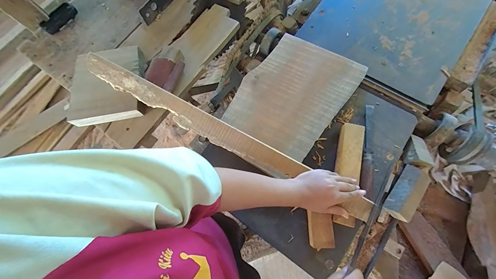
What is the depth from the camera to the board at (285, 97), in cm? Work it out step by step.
Opposite edges: (322, 48), (268, 146)
Real span across the line of sight ≈ 28.4 cm
Apparent span = √((322 − 268)² + (146 − 48)²) = 112 px
Focal length ≈ 210 px
Depth = focal length × real span / apparent span = 210 × 28.4 / 112 = 53.2 cm
